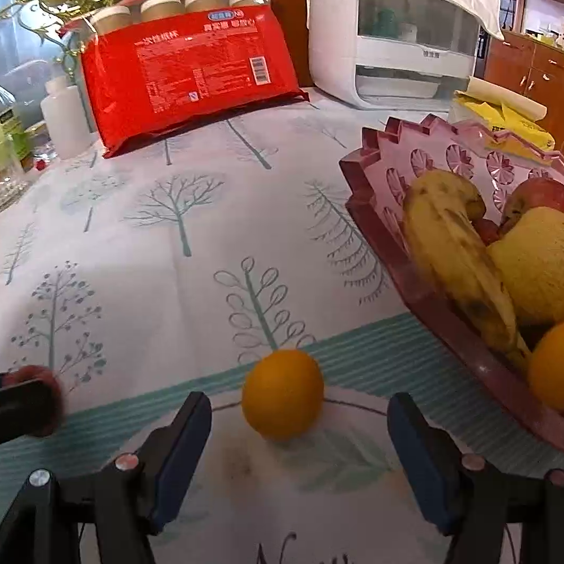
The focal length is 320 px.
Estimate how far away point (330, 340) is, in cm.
15.8
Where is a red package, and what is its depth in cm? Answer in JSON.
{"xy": [186, 75], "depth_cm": 29.3}
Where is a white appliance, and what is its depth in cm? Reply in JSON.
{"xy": [382, 42], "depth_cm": 29.9}
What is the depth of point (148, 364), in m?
0.149
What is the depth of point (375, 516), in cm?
10.6
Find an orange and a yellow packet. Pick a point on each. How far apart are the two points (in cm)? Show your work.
Orange: pixel (284, 394), depth ≈ 11.3 cm
Yellow packet: pixel (510, 121), depth ≈ 29.3 cm
Gap across the image ≈ 38.5 cm
Depth gap = 29.3 - 11.3 = 18.0 cm
Total distance = sqrt(gap across the image^2 + depth gap^2) = sqrt(38.5^2 + 18.0^2) = 42.5 cm
